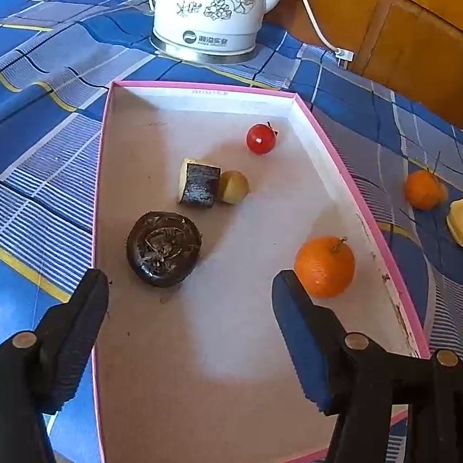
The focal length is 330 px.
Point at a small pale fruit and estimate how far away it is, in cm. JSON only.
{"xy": [234, 183], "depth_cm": 22.6}
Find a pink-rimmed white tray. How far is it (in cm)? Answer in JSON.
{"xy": [201, 403], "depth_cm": 14.3}
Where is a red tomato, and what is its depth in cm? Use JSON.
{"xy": [261, 134], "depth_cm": 27.1}
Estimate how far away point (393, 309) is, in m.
0.177
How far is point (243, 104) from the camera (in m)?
0.315
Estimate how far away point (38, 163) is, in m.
0.244
